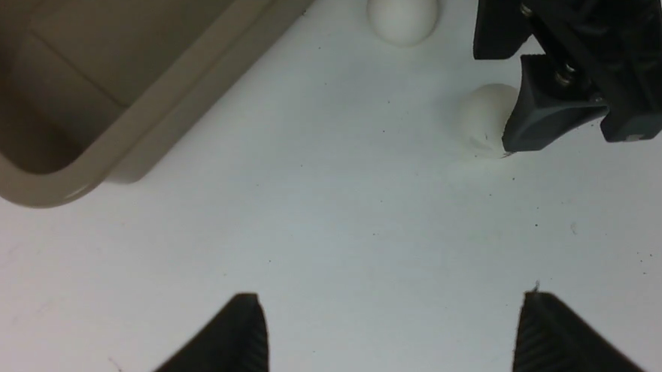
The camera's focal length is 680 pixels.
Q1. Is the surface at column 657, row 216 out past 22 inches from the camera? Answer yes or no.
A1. no

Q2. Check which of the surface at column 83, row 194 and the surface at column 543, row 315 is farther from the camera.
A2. the surface at column 83, row 194

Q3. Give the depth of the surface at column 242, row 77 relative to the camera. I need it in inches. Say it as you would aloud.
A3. sixteen inches

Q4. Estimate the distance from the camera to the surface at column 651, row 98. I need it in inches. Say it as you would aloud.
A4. nine inches

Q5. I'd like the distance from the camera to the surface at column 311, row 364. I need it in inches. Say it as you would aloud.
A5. fourteen inches

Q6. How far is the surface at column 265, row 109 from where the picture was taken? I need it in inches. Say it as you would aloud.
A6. sixteen inches

